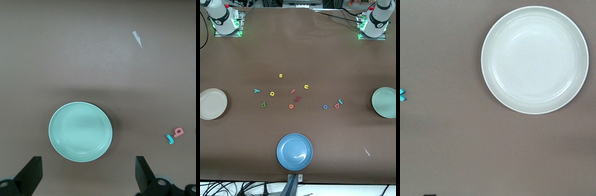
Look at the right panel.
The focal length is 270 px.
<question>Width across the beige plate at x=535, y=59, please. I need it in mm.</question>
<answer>199</answer>
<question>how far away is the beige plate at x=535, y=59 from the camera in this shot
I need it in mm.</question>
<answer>506</answer>
